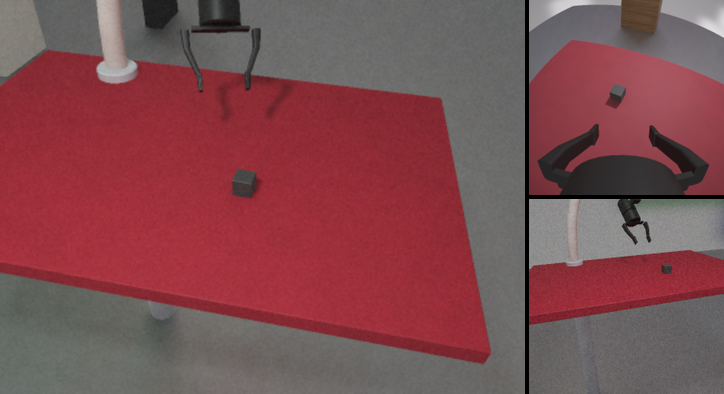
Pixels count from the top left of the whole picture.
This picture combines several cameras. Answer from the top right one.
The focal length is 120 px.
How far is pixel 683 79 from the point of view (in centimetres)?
37.7

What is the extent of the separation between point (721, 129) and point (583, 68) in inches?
20.32

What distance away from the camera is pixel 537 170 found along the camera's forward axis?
202 millimetres

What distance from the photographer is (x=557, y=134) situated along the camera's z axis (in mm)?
262

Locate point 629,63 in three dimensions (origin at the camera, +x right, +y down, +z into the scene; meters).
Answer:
(0.011, -0.120, 0.404)

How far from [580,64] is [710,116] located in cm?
49.0

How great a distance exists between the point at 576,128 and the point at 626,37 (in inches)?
90.23

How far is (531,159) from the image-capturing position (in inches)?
8.47

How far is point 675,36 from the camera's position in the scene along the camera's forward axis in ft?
7.709

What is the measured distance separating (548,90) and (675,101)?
0.413m

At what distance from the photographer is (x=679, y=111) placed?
312mm

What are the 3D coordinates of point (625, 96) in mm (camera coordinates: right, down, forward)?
(-2, -2, 332)

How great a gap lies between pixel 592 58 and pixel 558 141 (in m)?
0.315

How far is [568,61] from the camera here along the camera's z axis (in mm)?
409

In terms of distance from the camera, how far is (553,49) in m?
1.976

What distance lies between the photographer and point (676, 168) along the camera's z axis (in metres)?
0.230

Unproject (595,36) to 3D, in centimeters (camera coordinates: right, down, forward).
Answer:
(-65.8, -128.3, 218.2)

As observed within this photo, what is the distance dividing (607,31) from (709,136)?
269.5 cm
